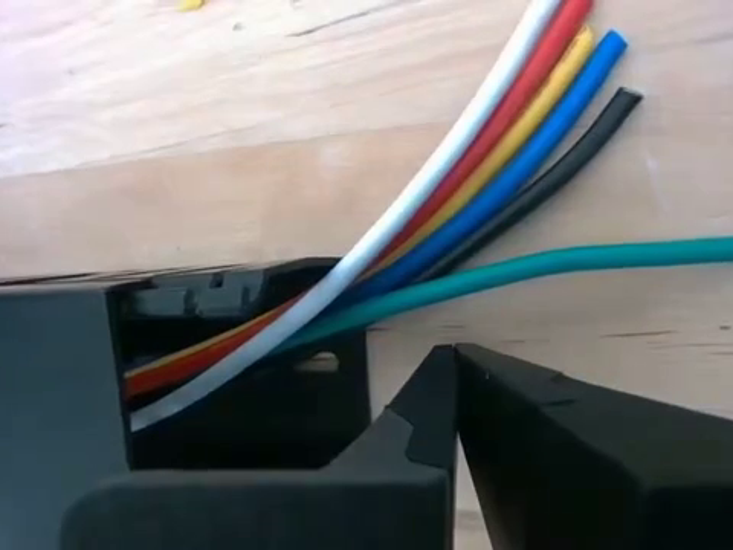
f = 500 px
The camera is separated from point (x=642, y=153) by 4 inches.
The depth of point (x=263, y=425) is 5 inches.
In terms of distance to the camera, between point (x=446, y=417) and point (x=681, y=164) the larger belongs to point (x=681, y=164).
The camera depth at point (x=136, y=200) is 5 inches.
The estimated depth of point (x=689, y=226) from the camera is 4 inches.
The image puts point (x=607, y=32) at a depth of 4 inches.
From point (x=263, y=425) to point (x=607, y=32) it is 5 inches.
